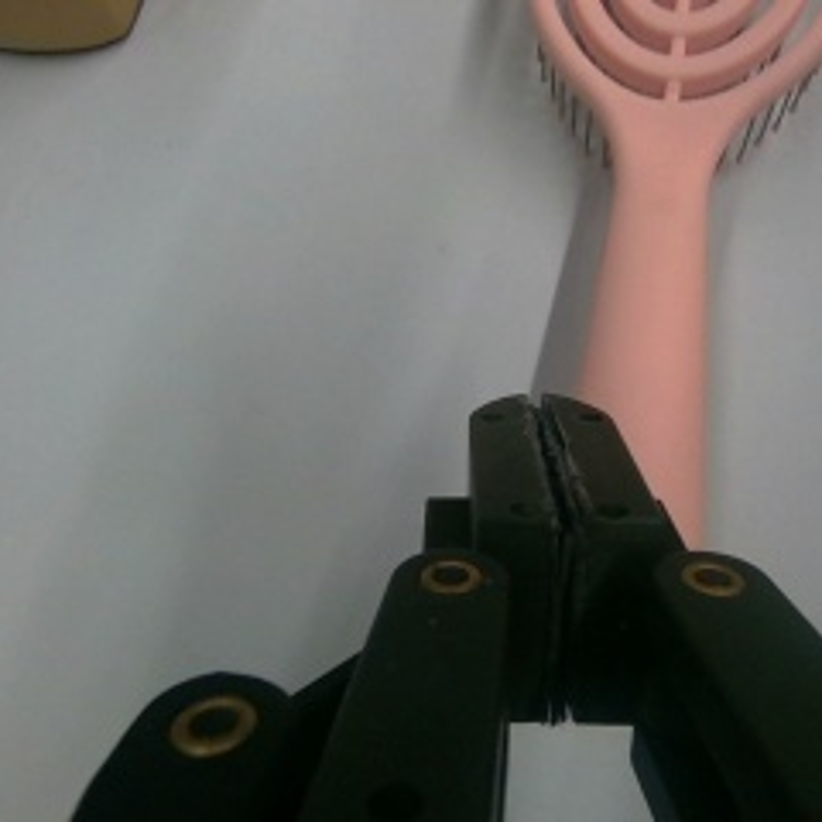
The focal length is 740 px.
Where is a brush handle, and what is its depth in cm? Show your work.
Location: (642, 378)
Edge pixels: (588, 347), (708, 349)
Size in the image = √((708 − 588)² + (349 − 347)²) = 120 px
Physical size ≈ 2.4 cm
Depth = focal length × physical size / size in the image = 740 × 2.4 / 120 = 14.8 cm
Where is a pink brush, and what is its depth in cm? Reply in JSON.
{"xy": [690, 70], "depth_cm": 15.8}
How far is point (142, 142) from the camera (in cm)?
19.8
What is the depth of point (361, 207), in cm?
18.8
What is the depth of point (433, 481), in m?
0.168
